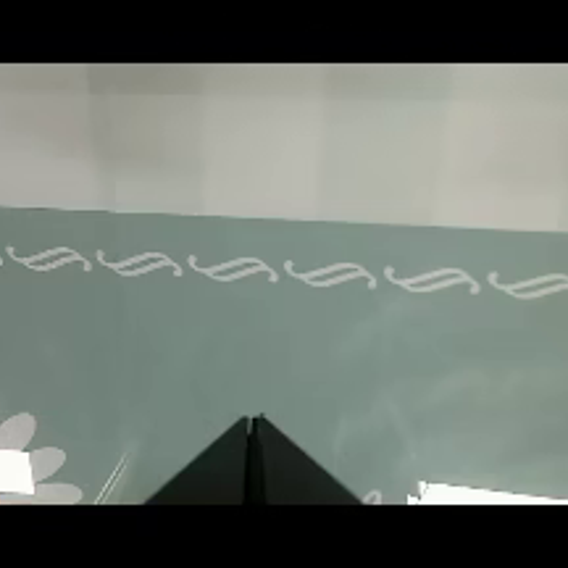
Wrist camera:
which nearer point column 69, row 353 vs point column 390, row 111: point column 390, row 111
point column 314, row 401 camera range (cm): 25.5
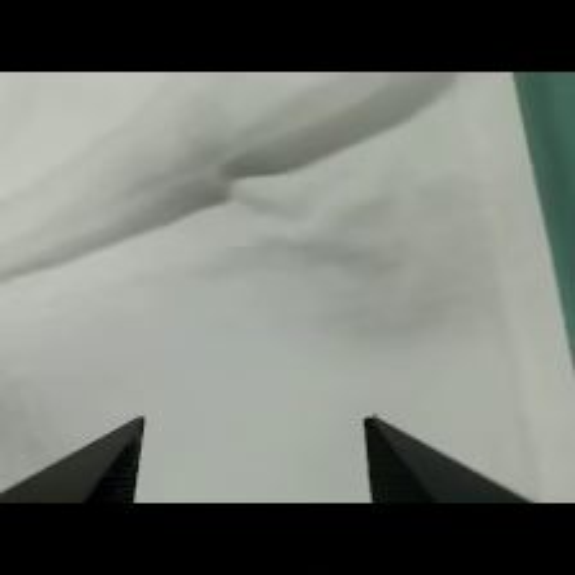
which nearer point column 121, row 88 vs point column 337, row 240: point column 337, row 240
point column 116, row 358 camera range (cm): 35.8
